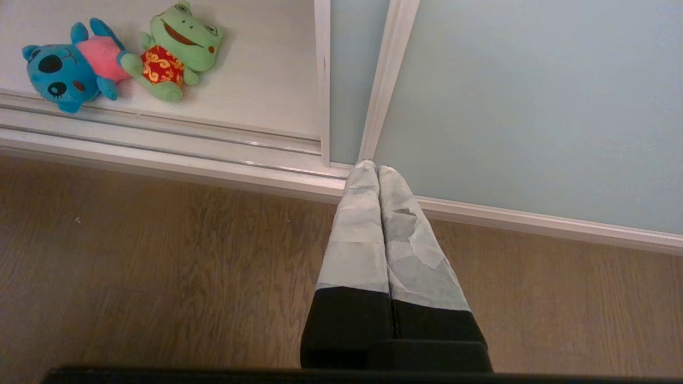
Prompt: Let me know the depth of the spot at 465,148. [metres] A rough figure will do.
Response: About 0.46 metres from the camera.

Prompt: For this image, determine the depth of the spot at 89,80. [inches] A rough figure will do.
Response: 25 inches or so.

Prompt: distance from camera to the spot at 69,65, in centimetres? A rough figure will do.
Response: Maybe 61 centimetres.

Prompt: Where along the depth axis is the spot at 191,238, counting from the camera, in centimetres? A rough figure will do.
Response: Roughly 69 centimetres from the viewpoint.

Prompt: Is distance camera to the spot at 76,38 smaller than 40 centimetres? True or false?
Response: false

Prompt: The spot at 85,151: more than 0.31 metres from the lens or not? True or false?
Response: true

